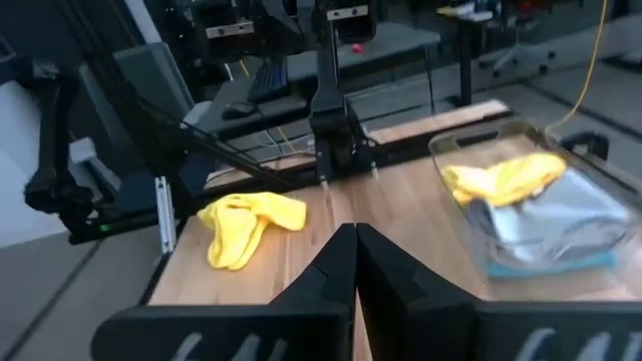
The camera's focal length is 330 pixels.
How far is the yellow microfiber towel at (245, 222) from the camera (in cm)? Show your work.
Physical span ≈ 16.2 cm
Endpoints: (208, 246), (286, 197)
Span in pixels = √((286 − 208)² + (246 − 197)²) = 92 px
Depth = focal length × physical span / span in pixels = 330 × 16.2 / 92 = 58.1 cm
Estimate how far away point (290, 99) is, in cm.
102.2
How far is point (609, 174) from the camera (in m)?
0.487
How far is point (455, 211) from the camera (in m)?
0.519
